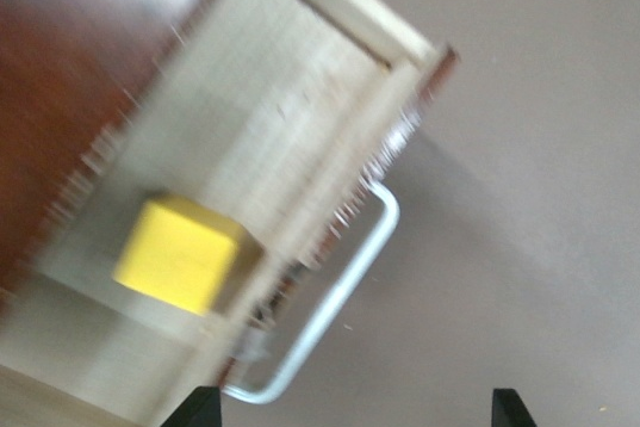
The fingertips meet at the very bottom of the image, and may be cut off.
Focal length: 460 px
Q1. If the gripper moves 18 centimeters in the direction it points, is it still short of the handle, or not?
A1. yes

Q2. What's the left-right separation from the fingertips to the handle? Roughly is fine.
A2. 3 centimeters left

Q3. Please say distance from gripper finger tip until the block. Roughly is fine.
A3. around 15 centimeters

